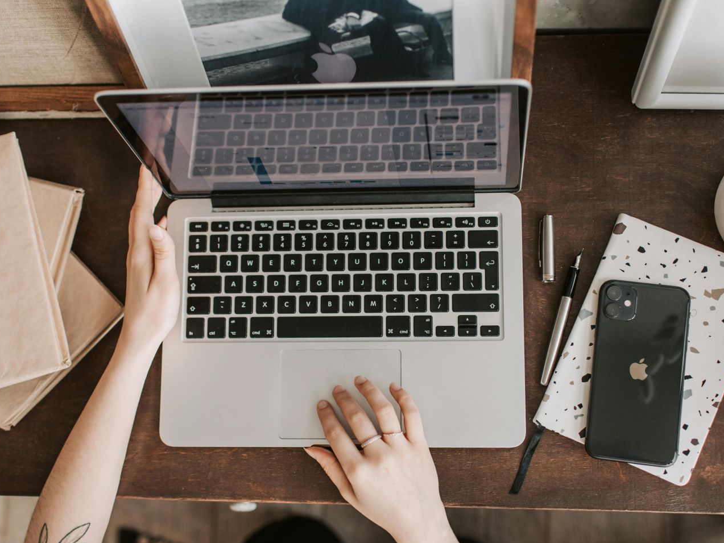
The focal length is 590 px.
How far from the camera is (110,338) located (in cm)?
76

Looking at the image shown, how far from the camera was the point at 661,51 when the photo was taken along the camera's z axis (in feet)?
2.17

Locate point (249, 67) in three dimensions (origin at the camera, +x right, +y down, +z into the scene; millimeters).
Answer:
(-132, -239, 689)

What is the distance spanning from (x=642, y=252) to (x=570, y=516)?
78cm

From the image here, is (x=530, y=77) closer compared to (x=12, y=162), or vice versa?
(x=530, y=77)

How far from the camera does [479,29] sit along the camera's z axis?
63 cm

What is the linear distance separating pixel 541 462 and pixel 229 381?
39 centimetres

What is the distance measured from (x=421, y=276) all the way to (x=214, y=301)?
0.86 feet

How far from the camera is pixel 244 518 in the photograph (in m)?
1.33

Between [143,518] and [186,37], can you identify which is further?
[143,518]

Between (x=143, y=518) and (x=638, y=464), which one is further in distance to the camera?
(x=143, y=518)

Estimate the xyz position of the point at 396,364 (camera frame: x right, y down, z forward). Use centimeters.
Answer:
(4, 11, 72)

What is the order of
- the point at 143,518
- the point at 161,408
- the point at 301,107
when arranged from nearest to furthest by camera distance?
the point at 301,107
the point at 161,408
the point at 143,518

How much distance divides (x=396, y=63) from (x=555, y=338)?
1.22 ft

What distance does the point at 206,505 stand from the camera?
1333 mm

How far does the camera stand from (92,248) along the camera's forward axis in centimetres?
78

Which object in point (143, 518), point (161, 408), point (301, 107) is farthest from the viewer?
point (143, 518)

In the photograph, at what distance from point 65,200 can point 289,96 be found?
367 mm

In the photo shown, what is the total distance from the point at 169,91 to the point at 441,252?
1.18ft

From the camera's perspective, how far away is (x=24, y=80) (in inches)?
30.0

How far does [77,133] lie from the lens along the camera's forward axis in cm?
81

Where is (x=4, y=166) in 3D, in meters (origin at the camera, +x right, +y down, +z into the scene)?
(-0.45, -0.13, 0.73)

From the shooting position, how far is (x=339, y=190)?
744mm
